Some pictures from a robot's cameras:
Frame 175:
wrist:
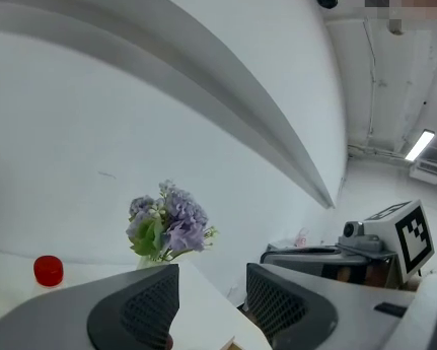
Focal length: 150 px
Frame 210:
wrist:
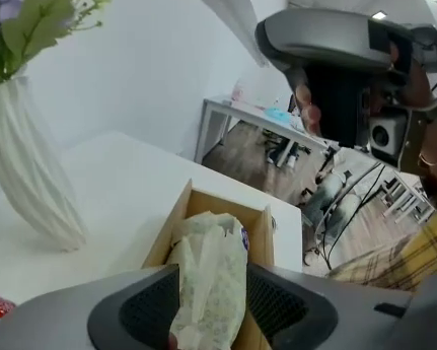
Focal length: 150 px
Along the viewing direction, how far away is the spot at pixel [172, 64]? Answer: about 0.61 m
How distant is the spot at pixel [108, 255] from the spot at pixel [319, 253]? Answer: about 1.55 m
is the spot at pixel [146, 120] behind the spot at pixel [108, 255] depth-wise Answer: yes
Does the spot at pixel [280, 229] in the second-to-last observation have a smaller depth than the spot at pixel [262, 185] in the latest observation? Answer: yes
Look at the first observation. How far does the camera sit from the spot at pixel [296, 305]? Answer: about 0.05 m
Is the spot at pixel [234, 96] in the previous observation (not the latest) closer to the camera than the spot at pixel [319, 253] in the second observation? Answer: yes
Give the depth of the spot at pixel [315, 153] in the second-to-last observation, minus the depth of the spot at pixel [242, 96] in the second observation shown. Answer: -0.35 m
